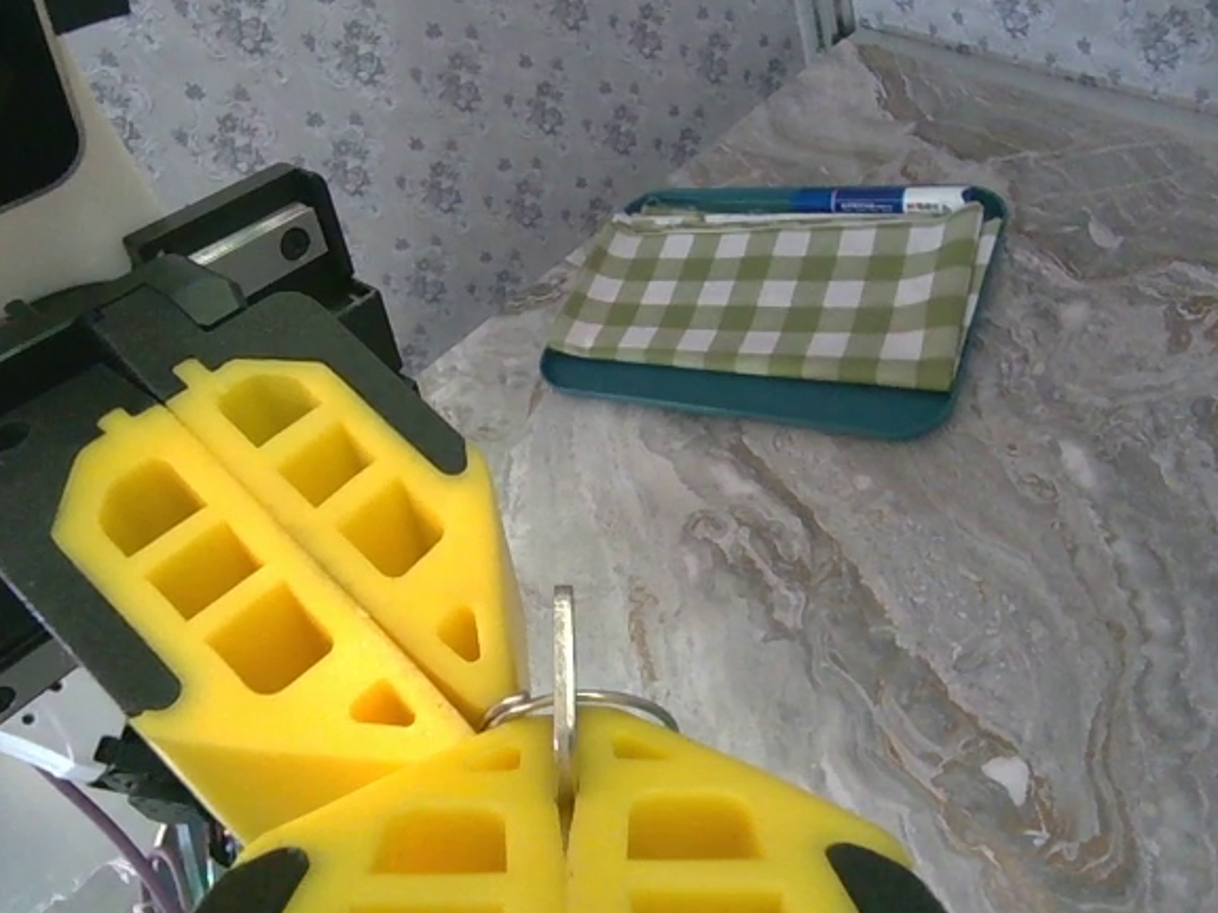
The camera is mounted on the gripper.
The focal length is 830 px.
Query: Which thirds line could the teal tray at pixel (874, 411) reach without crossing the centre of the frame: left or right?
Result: right
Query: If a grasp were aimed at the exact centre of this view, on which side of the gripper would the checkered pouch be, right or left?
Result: right
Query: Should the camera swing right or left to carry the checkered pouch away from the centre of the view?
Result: left
